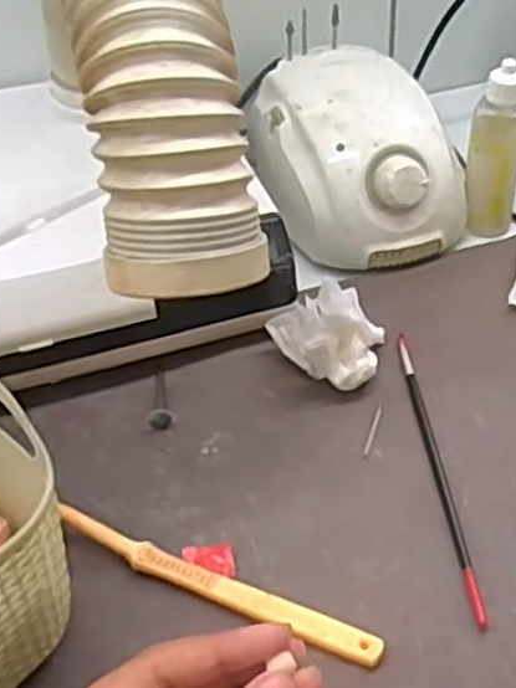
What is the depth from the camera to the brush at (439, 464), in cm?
41.7
